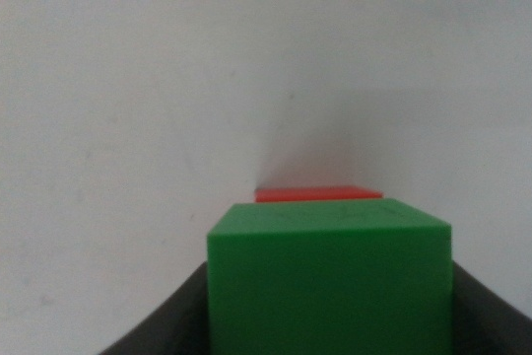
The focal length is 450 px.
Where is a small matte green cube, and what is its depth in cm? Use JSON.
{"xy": [331, 269], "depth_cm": 9.8}
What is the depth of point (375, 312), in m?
0.099
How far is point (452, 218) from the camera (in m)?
0.232
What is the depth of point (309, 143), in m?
0.222
